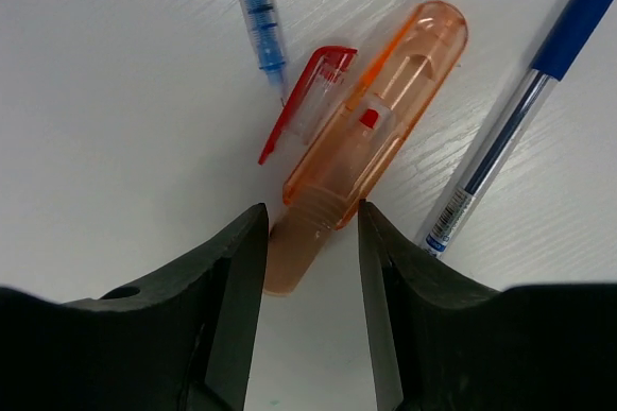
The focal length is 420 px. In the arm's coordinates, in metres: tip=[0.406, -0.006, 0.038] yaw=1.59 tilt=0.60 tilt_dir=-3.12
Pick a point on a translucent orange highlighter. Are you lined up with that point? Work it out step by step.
Translucent orange highlighter: pixel (357, 144)
Where the gripper would land if lowered straight down: (312, 208)
Error right in the image ~ 0.016 m
Error up in the image ~ 0.024 m
Image right, in the arm's axes = (cos(yaw), sin(yaw)) = (cos(1.59), sin(1.59)) = (-0.019, 1.000)
Image up, in the arm's axes = (-sin(yaw), cos(yaw)) = (-1.000, -0.019)
Move = error right * image right + error up * image up = 0.016 * (-0.019, 1.000) + 0.024 * (-1.000, -0.019) = (-0.024, 0.016) m
Target = tip + move = (0.406, -0.006) + (-0.024, 0.016) = (0.382, 0.010) m
Distance to move = sqrt((-0.024)**2 + 0.016**2) = 0.029 m
Lined up (within 0.02 m)? 0.029 >= 0.02, so no
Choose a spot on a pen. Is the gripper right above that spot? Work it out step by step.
Pen: pixel (585, 10)
Where the gripper would land if lowered straight down: (312, 208)
Error right in the image ~ 0.088 m
Error up in the image ~ 0.067 m
Image right, in the arm's axes = (cos(yaw), sin(yaw)) = (cos(1.59), sin(1.59)) = (-0.019, 1.000)
Image up, in the arm's axes = (-sin(yaw), cos(yaw)) = (-1.000, -0.019)
Move = error right * image right + error up * image up = 0.088 * (-0.019, 1.000) + 0.067 * (-1.000, -0.019) = (-0.069, 0.087) m
Target = tip + move = (0.406, -0.006) + (-0.069, 0.087) = (0.337, 0.081) m
Distance to move = sqrt((-0.069)**2 + 0.087**2) = 0.111 m
Lined up (within 0.02 m)? 0.111 >= 0.02, so no
